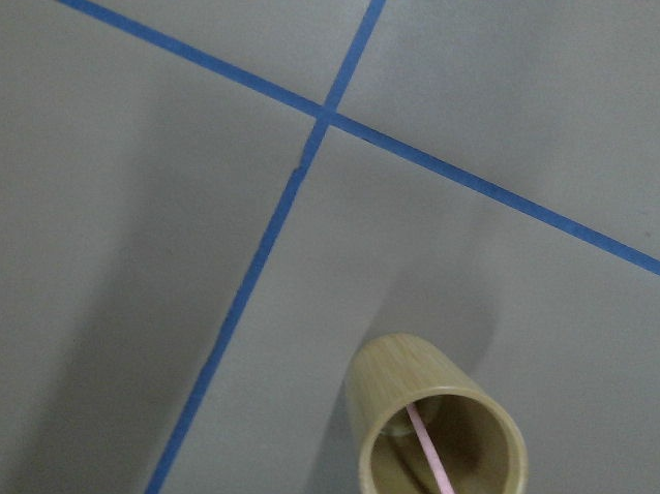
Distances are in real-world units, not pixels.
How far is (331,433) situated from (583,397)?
19.5cm

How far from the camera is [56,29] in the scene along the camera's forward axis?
0.340 meters

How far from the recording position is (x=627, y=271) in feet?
1.192

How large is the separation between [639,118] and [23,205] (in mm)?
461

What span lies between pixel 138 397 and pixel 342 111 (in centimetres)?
26.0

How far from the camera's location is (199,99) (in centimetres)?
34.6

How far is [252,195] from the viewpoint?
13.80 inches

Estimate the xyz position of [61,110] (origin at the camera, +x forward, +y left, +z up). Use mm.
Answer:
(342, 193, 99)

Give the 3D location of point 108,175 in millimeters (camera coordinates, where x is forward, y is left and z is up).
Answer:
(345, 161, 52)

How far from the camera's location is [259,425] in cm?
35.7

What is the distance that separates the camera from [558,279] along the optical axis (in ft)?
1.187

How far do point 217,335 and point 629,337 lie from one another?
313 millimetres

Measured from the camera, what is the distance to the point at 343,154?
13.86 inches

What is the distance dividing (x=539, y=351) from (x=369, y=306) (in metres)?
0.134

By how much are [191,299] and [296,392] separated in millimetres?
104

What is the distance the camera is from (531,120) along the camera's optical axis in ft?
1.171

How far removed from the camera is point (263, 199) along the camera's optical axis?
1.151ft

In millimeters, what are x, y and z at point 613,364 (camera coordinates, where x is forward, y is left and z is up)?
(366, -218, -90)
